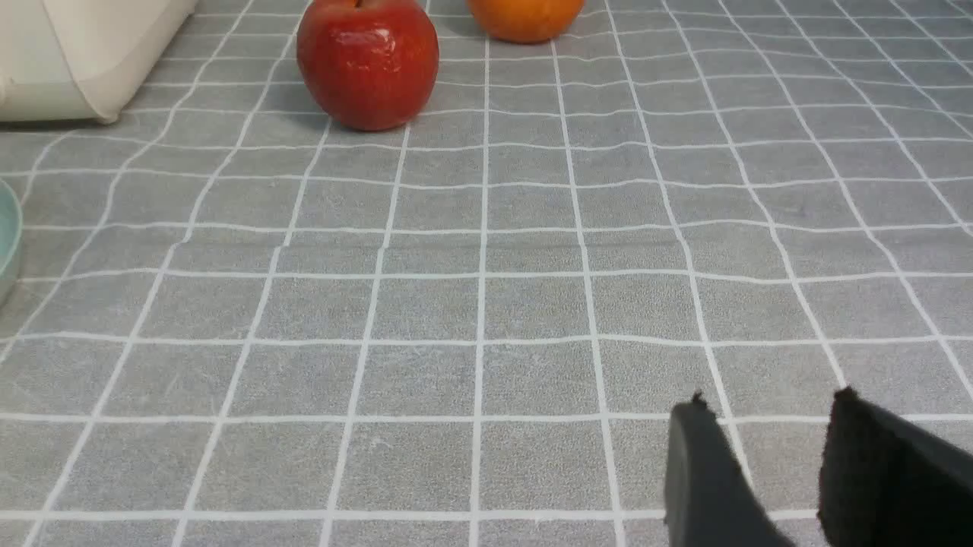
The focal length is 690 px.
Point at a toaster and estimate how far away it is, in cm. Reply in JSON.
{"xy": [83, 53], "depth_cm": 39.3}
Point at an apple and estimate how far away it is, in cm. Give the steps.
Pixel: (368, 61)
Edges: (299, 65), (438, 65)
Size in pixels = 438 - 299 = 139 px
Real size ~ 8.0 cm
Distance = focal length * real size / size in pixels = 690 * 8.0 / 139 = 39.7 cm
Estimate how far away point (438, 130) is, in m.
0.44
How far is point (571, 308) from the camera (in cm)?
31.8
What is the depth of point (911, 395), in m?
0.28
